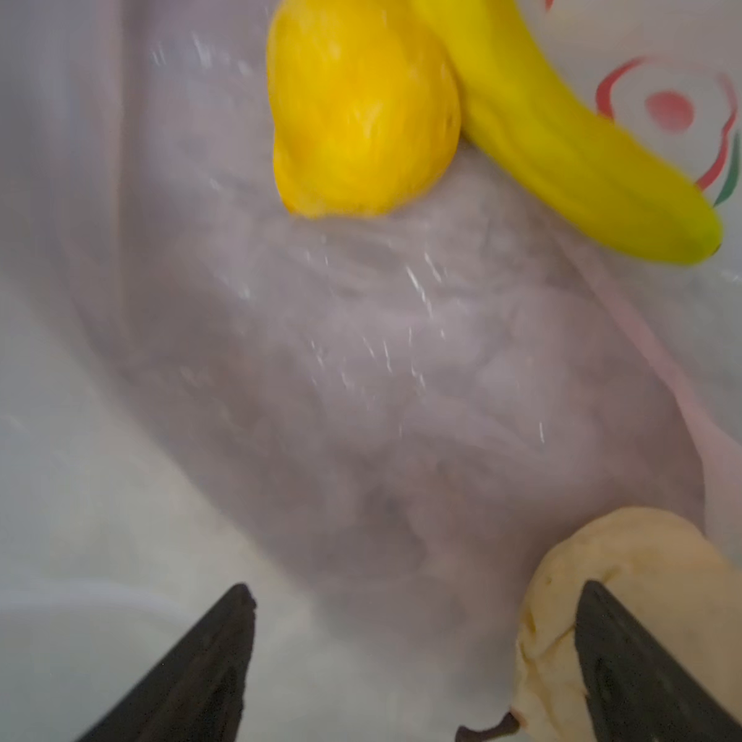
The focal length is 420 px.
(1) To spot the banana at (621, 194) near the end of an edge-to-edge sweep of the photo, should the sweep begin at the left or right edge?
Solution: left
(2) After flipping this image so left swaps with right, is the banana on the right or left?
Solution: left
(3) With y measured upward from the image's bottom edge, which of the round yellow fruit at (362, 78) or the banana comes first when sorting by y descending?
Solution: the round yellow fruit
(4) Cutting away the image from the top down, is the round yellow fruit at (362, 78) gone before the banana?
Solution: yes
